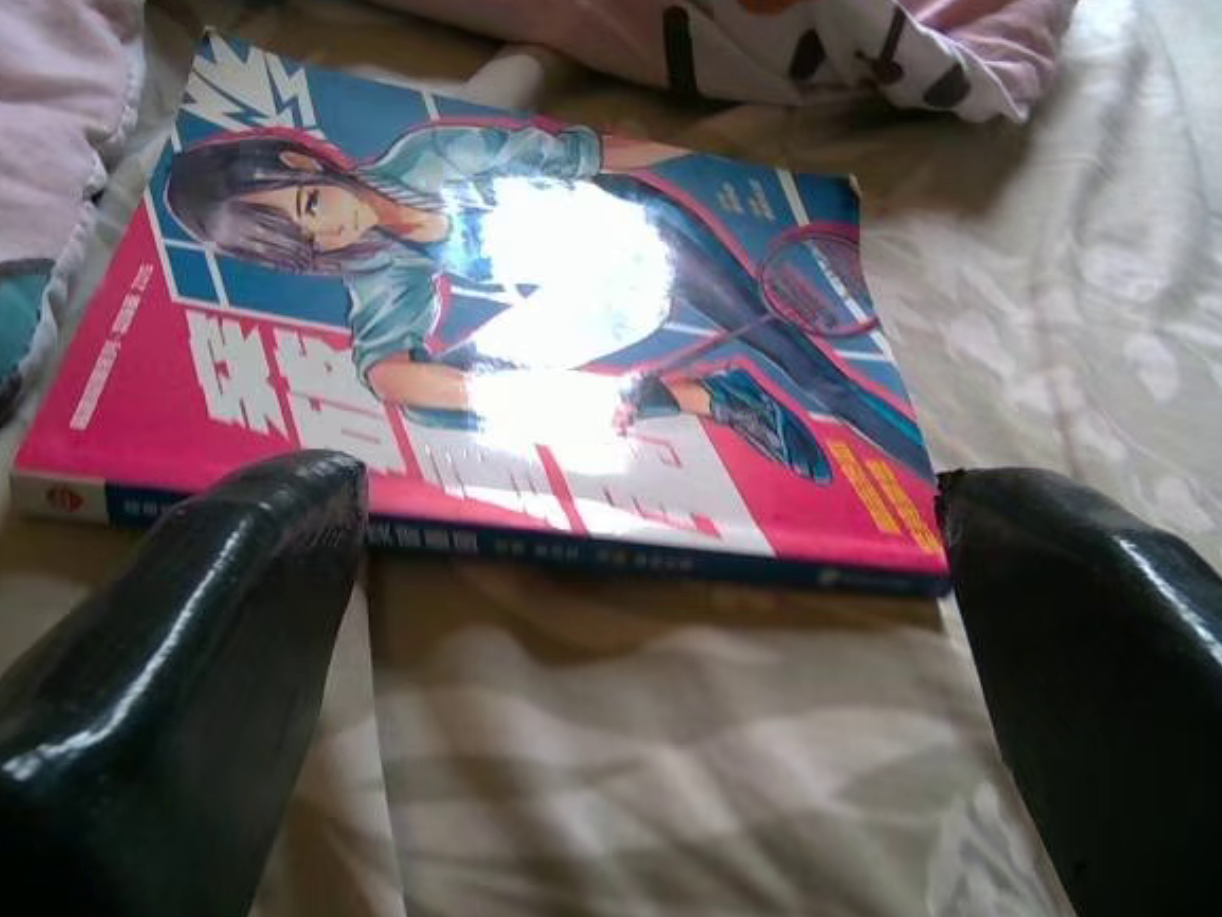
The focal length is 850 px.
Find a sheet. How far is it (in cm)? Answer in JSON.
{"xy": [623, 763], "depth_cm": 17.2}
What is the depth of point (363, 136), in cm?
23.2
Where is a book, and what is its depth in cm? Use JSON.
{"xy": [591, 348], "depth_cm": 21.4}
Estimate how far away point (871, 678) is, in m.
0.197
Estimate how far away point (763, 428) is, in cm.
21.6
